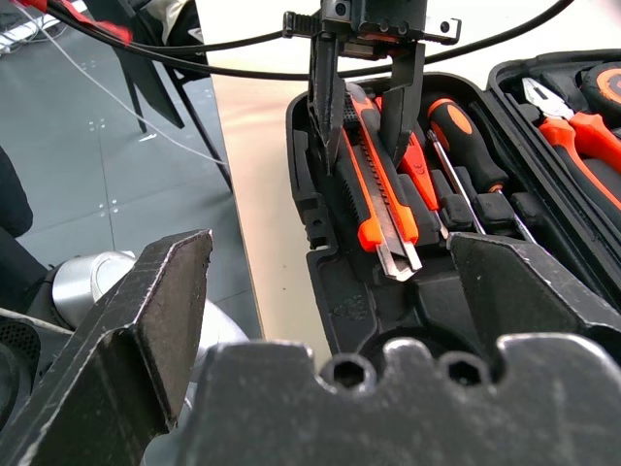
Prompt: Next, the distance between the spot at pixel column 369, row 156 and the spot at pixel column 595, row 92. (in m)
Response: 0.177 metres.

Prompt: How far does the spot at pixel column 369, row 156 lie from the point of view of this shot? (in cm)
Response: 22.6 centimetres.

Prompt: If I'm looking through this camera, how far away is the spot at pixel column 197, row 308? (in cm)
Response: 9.0 centimetres.

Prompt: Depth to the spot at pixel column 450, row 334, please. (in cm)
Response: 17.6 centimetres.

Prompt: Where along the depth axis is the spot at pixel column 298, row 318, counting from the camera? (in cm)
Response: 20.7 centimetres.

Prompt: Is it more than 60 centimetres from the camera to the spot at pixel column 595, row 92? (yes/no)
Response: No.

